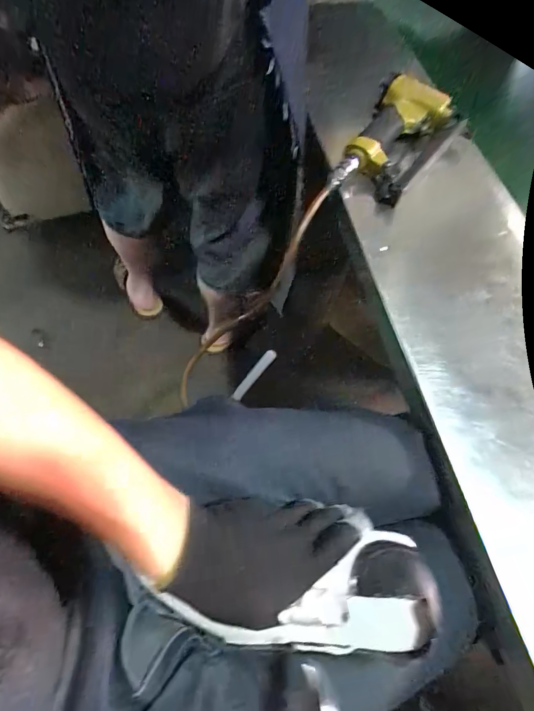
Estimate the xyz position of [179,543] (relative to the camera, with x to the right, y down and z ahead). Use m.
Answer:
(-0.064, 0.137, 0.285)

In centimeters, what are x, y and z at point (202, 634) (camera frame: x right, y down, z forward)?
(-5.5, 23.8, 33.5)

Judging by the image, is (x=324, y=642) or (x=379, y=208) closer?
(x=324, y=642)

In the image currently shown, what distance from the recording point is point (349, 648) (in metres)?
0.306

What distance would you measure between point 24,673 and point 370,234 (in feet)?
1.714

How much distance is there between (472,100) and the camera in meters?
0.540

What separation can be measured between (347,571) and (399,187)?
1.434 ft

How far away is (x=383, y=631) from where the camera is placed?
0.296 m

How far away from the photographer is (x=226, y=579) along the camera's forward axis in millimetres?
294

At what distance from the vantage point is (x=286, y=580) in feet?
0.971

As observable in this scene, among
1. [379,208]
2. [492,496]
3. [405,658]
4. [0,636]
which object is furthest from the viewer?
[379,208]

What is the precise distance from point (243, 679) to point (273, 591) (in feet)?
0.273

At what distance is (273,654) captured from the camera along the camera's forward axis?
31.5 centimetres

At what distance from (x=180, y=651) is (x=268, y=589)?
0.331 feet

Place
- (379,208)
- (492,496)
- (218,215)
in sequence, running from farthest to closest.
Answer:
(218,215) → (379,208) → (492,496)

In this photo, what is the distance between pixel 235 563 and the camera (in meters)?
0.301

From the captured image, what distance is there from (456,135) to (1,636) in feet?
2.301

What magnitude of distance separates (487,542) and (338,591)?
0.162 metres

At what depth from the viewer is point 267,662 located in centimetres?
31.2

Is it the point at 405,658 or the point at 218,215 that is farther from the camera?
the point at 218,215

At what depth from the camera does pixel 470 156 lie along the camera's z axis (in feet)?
1.868

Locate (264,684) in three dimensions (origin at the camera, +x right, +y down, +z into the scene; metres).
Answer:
(-0.002, 0.254, 0.303)

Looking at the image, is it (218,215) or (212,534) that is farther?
(218,215)
